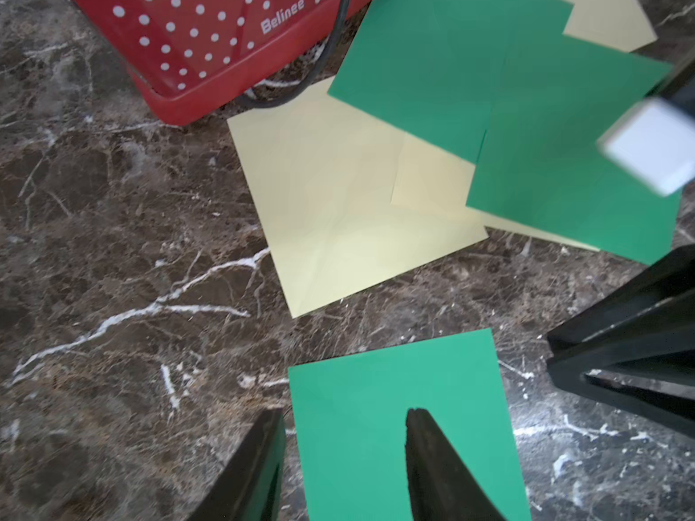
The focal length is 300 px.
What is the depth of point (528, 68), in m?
0.298
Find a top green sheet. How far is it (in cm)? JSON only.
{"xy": [420, 71], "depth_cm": 30.1}
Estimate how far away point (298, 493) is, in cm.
25.9
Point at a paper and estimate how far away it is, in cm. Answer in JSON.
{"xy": [319, 152], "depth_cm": 29.4}
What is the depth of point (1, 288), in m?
0.287
